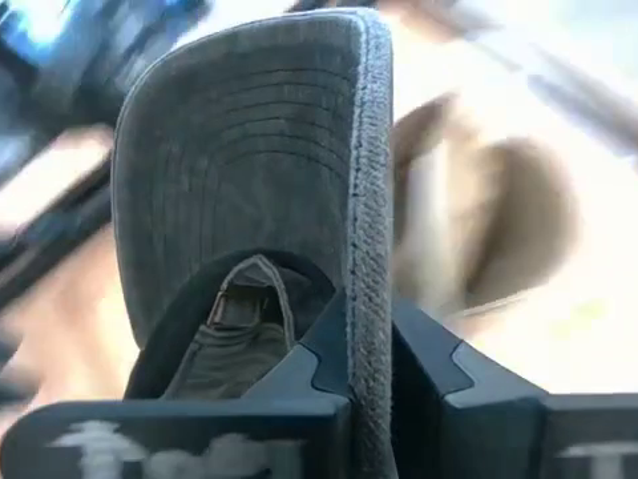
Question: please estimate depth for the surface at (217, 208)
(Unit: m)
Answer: around 0.182 m

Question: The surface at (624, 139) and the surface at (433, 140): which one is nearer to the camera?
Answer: the surface at (433, 140)

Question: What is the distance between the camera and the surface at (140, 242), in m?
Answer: around 0.182 m

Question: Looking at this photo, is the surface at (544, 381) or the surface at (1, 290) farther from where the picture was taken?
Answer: the surface at (1, 290)

